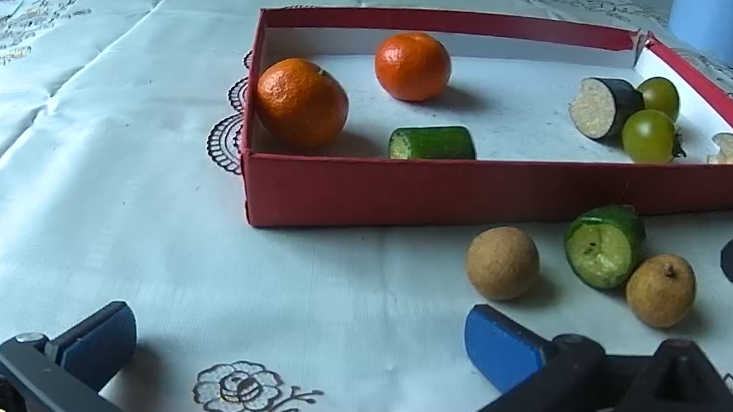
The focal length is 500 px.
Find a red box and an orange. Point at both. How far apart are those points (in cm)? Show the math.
Red box: pixel (518, 69), depth ≈ 33.1 cm
Orange: pixel (302, 105), depth ≈ 22.0 cm
Difference in the image plane ≈ 16.3 cm
Depth difference = 33.1 − 22.0 = 11.1 cm
Distance = √(difference in the image plane² + depth difference²) = √(16.3² + 11.1²) = 19.7 cm
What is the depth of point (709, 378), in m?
0.066
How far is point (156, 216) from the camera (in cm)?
20.2
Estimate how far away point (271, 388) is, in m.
0.138
